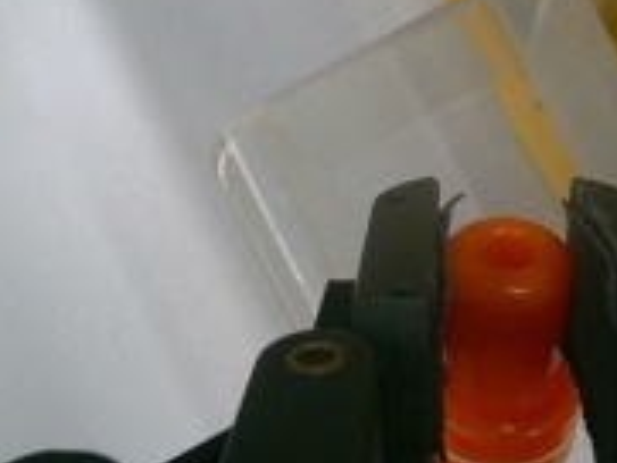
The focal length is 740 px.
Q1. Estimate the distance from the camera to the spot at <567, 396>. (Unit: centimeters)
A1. About 10.0 centimeters

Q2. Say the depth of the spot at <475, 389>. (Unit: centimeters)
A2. About 9.6 centimeters

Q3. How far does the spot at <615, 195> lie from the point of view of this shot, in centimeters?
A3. About 9.5 centimeters

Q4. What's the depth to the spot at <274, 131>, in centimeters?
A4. About 14.8 centimeters

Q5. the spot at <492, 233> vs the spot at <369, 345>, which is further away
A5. The spot at <492, 233>

